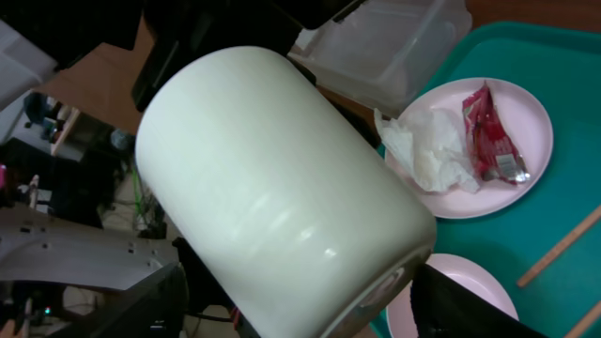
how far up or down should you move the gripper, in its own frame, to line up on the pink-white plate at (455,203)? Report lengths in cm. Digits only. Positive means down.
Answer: 11.8
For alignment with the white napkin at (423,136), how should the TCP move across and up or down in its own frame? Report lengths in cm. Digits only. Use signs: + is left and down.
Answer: (-16.8, 6.2)
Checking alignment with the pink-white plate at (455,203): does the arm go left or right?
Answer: right
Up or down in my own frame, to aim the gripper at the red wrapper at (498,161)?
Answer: down
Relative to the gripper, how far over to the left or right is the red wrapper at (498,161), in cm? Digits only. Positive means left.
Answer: -22.6
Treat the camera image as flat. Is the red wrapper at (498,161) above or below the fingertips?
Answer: above
